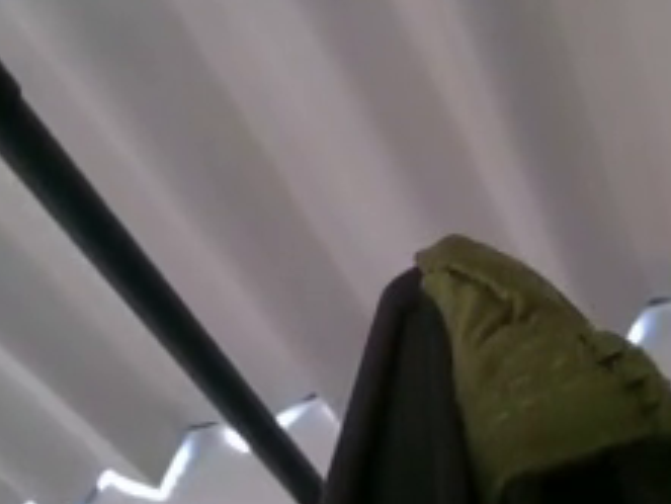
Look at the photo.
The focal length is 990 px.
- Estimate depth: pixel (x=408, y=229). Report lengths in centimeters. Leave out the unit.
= 134.4
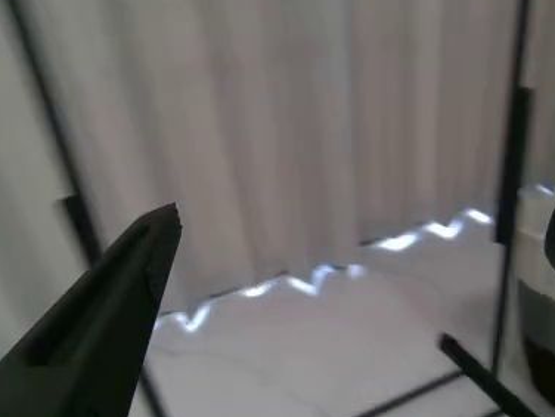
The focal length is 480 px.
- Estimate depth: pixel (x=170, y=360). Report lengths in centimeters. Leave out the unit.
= 139.9
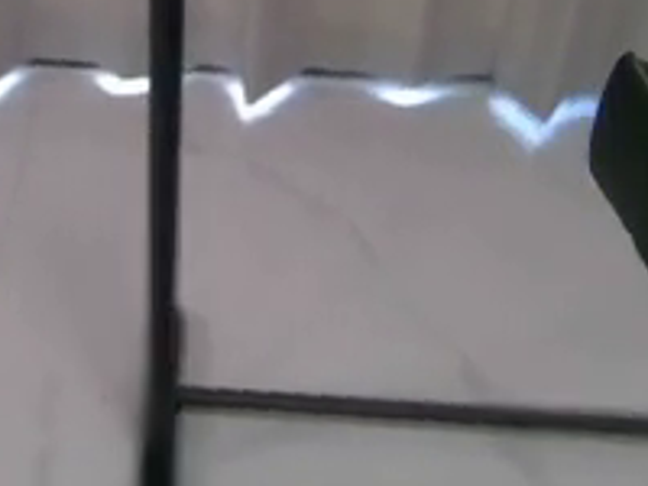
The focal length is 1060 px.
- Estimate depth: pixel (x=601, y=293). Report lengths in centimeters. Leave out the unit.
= 131.6
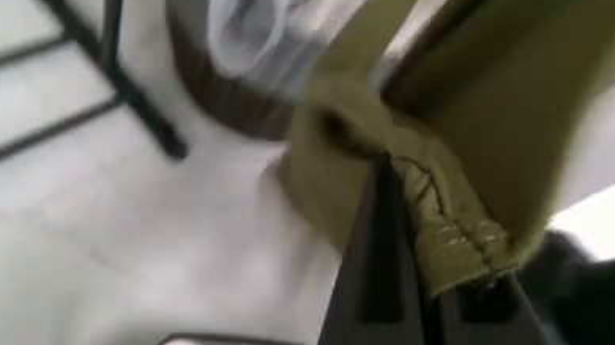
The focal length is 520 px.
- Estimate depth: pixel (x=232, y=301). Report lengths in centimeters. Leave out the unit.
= 85.1
